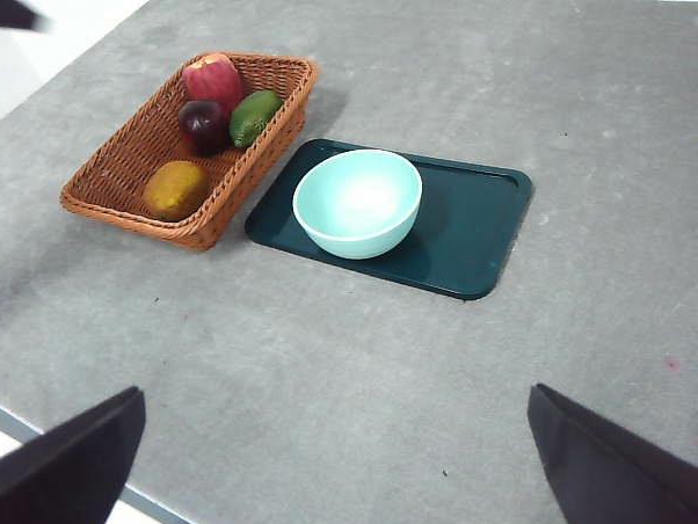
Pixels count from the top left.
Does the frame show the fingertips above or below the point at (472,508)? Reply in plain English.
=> The fingertips appear above the point at (472,508) in the frame.
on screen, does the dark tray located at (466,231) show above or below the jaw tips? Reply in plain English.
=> In the frame, the dark tray located at (466,231) is above the jaw tips.
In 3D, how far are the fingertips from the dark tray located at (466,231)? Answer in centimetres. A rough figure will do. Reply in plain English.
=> From the fingertips, the distance to the dark tray located at (466,231) comes to 40 cm.
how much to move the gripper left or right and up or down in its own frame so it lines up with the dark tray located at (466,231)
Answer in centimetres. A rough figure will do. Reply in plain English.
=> The alignment correction needed for the dark tray located at (466,231) in the end effector's frame is 12 cm to the right and 7 cm down.
